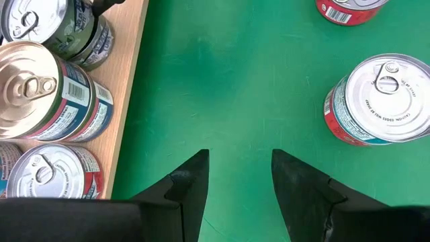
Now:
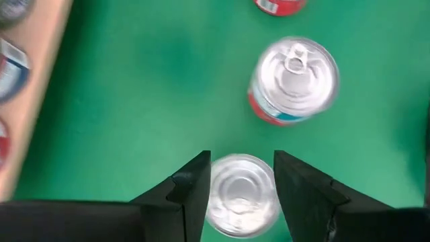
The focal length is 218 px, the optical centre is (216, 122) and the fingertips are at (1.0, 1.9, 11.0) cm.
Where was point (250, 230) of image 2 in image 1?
out of view
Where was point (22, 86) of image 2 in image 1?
[108, 121]
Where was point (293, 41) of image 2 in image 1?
[385, 58]
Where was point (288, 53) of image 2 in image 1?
[379, 71]
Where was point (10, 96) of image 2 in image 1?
[100, 132]
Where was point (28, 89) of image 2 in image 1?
[112, 122]
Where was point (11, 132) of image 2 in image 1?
[102, 166]
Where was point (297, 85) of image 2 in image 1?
[392, 107]
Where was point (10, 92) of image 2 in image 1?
[100, 129]
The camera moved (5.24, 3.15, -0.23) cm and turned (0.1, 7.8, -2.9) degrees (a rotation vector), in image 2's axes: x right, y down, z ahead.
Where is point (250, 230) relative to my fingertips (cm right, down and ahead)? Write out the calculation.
Match in image 1: out of view, so can't triangulate
Depth by eye ≈ 22.6 cm
Right of the camera = (x - centre x) · depth / focal length = (250 - 216) · 22.6 / 218 = 3.5 cm
Down from the camera = (y - centre y) · depth / focal length = (230 - 122) · 22.6 / 218 = 11.2 cm
From the fingertips = (right, down, depth) - fingertips = (3.5, 11.2, 22.6) - (1.0, 1.9, 11.0) = (2.5, 9.3, 11.6) cm
Between the fingers? no
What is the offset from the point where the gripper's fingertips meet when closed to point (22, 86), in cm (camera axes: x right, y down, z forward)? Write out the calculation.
Match in image 1: (108, 121)
Lens distortion: small
Corrected for the turn = (108, 121) rotated by (-0.1, -7.8, 2.9) degrees = (68, 115)
Disparity in x = 68 - 22 = 46 px
Pixels from centre = 68 - 216 = -148 px
Depth = (focal length · move right - pixels from centre · move ahead) / disparity = (218 · 5.24 - (-148) · (-0.23)) / 46 = (1142.32 - 34.04) / 46 = 1108.28 / 46 = 24.1 cm
Right of the camera ≈ -21.8 cm
Down from the camera ≈ -4.1 cm
From the fingertips = (right, down, depth) - fingertips = (-21.8, -4.1, 24.1) - (1.0, 1.9, 11.0) = (-22.8, -6.0, 13.1) cm
Between the fingers? no
